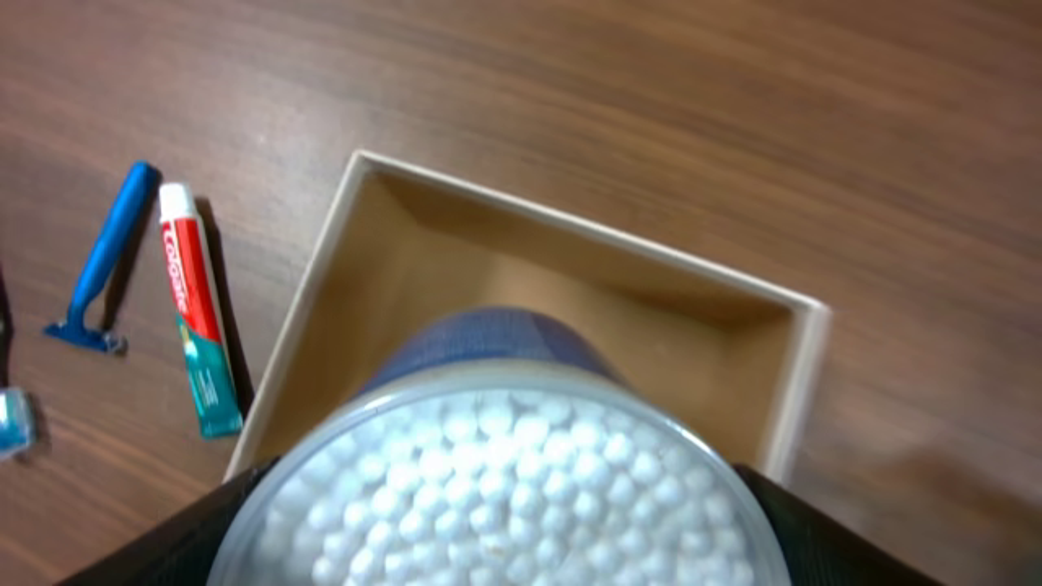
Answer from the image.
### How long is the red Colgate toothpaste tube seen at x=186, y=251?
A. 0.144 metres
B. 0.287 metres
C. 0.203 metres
A. 0.144 metres

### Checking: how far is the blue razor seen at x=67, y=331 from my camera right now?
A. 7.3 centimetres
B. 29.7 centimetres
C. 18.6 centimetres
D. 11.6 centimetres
B. 29.7 centimetres

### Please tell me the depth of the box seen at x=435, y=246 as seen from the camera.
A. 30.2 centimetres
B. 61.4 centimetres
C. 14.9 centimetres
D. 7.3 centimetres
A. 30.2 centimetres

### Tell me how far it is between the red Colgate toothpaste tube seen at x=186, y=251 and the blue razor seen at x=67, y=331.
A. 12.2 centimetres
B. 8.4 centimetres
B. 8.4 centimetres

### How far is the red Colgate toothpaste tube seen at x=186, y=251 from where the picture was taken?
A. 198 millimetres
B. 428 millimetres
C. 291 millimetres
C. 291 millimetres

